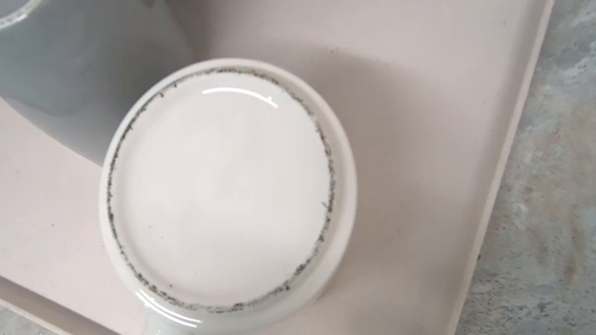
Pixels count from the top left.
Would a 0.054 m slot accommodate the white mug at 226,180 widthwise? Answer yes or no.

no

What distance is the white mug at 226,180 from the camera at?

About 0.134 m.

